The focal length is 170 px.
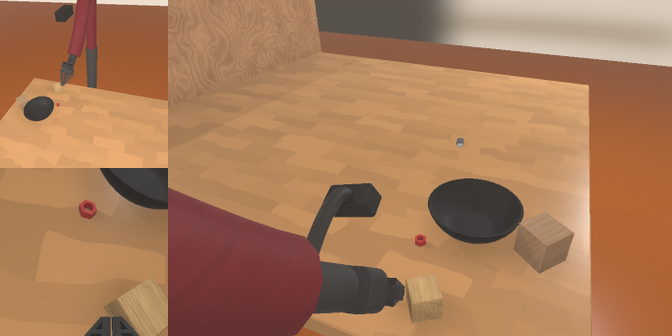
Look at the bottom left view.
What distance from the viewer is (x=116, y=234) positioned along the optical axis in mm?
182

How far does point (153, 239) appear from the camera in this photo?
18.8 cm

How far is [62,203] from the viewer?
0.189m

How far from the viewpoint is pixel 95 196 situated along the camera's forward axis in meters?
0.201

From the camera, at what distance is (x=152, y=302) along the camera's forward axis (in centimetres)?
11.6

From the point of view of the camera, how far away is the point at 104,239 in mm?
177

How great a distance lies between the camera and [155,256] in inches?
7.01

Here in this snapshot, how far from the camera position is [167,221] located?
0.204 meters
